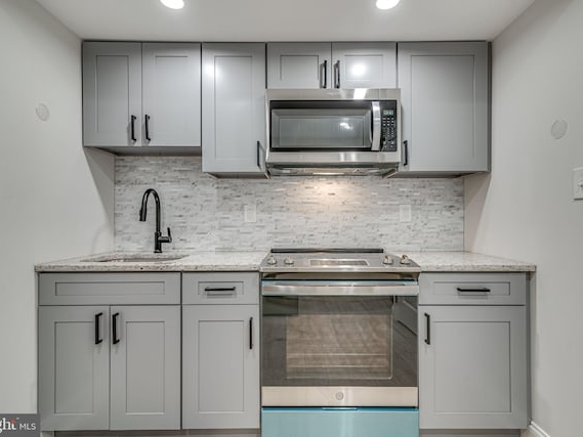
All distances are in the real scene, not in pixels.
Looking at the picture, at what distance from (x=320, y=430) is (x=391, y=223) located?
1386mm

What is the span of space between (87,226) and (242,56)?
1433mm

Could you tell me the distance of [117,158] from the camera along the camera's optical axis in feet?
8.07

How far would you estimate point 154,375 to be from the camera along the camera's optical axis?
178 cm

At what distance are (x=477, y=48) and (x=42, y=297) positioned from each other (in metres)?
2.84

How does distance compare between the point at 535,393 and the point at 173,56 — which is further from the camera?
the point at 173,56

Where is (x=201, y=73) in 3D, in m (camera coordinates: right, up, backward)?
(-0.56, 0.90, -2.11)

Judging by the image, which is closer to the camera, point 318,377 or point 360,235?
point 318,377

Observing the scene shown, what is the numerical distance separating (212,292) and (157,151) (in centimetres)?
111

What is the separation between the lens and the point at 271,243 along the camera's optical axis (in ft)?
8.04

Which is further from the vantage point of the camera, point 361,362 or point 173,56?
point 173,56

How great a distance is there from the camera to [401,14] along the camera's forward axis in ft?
5.94

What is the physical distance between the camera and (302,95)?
197 cm

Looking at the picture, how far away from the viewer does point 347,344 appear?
1.78 meters

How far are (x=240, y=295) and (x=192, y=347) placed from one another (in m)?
0.36

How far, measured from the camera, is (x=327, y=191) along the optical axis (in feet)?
8.00

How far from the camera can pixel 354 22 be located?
6.16 feet

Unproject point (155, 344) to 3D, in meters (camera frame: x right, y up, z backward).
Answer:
(-0.71, -0.66, -1.78)

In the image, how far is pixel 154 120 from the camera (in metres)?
2.11

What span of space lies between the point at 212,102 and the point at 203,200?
70cm

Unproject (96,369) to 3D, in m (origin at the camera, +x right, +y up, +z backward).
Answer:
(-1.00, -0.78, -1.77)
